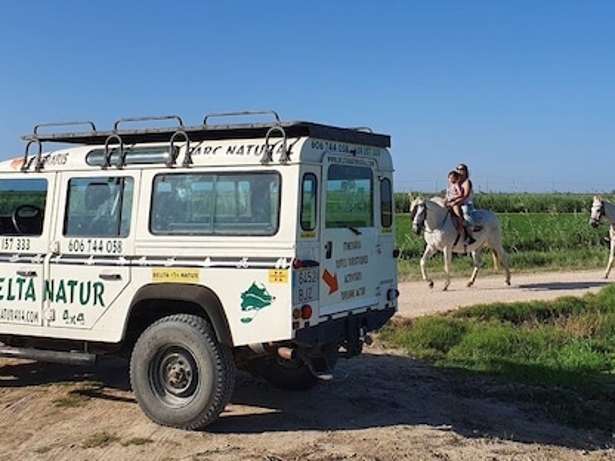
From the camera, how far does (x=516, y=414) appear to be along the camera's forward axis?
842 centimetres

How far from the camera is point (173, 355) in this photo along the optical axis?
7.70 m

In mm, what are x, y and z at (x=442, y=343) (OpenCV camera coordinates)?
(1906, 1595, 11840)

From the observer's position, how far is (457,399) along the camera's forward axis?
896cm

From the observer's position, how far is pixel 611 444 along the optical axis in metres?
7.43

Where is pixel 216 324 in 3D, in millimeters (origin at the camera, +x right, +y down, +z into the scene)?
(-758, 796, 7365)

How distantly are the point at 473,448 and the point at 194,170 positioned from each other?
3448 millimetres

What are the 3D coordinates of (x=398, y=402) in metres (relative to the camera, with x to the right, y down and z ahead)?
(0.94, 1.77, 8.73)

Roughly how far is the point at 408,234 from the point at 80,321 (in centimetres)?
2210

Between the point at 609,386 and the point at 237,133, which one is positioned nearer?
the point at 237,133

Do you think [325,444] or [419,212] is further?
[419,212]

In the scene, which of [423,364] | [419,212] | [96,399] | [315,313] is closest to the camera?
[315,313]

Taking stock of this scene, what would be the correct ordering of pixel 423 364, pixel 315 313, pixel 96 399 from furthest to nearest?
pixel 423 364 → pixel 96 399 → pixel 315 313

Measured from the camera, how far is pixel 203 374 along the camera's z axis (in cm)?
742

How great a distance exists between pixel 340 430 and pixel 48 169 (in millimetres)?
3800

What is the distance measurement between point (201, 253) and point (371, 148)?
1.98 metres

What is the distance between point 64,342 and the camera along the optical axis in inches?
330

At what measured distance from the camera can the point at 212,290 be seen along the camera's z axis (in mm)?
7416

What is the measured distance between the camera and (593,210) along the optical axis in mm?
19912

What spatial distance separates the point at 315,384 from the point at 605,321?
6.21 metres

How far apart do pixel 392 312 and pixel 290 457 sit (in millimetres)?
2137

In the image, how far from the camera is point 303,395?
9.04 m

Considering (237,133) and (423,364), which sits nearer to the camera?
(237,133)
